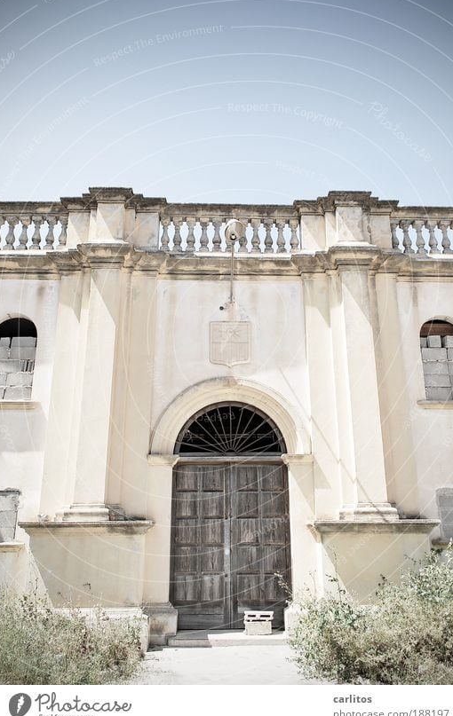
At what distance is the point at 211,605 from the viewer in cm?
938

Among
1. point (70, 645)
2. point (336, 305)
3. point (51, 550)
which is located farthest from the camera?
point (336, 305)

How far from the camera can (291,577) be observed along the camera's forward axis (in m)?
9.32

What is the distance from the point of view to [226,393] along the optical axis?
1025 cm

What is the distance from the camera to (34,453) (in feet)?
32.0

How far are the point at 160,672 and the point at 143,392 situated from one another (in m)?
4.52

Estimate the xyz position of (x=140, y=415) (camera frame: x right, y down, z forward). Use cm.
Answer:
(-145, 97, 996)

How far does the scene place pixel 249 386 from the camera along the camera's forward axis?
1014cm

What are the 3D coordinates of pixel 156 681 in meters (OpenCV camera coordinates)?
(-0.75, 3.49, 6.39)

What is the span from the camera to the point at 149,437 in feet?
32.4

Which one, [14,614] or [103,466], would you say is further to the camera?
[103,466]

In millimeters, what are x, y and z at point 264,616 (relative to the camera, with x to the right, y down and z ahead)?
(578, 3953, 9056)

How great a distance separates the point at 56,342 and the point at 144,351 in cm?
156

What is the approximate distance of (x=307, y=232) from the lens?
11117mm

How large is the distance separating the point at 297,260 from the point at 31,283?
193 inches

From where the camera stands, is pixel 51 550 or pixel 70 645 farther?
pixel 51 550

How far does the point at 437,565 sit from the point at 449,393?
3.17m

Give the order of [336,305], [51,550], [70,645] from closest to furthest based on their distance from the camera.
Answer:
[70,645] < [51,550] < [336,305]

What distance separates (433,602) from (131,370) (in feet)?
19.2

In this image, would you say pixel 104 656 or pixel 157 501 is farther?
pixel 157 501

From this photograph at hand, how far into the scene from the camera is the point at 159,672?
683 cm

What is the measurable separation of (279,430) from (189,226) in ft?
13.8

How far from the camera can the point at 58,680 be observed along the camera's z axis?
5.79 m
